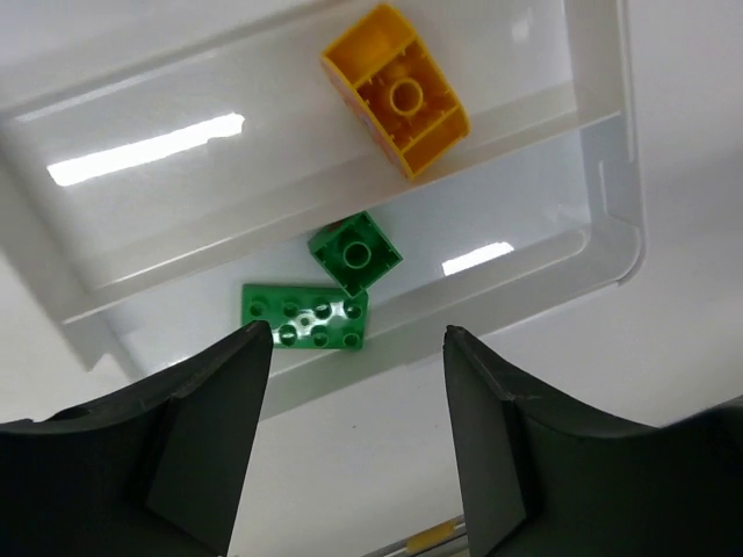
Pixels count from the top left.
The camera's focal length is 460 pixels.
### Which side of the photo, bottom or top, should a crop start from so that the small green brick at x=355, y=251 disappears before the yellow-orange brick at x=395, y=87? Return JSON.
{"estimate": "bottom"}

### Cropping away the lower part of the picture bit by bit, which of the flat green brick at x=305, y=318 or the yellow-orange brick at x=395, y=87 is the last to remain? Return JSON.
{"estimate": "the yellow-orange brick"}

